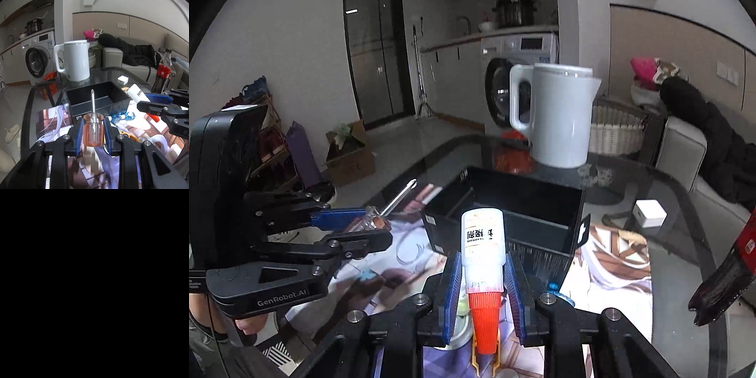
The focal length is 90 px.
Estimate the distance that separates the screwdriver located at (93, 131) and the picture mat located at (53, 125). (in centimetres) A rough figure will do. approximately 21 cm
Is it the case that the small white cube located at (123, 80) is closer to the camera than the screwdriver located at (93, 131)? no
Going by depth from the camera, is the picture mat located at (53, 125) the nearer one relative to the spot at pixel (92, 47)? yes
how far between the spot at pixel (46, 125) and the white kettle located at (75, 61)
(in centimetres) A rough figure will do. approximately 34 cm
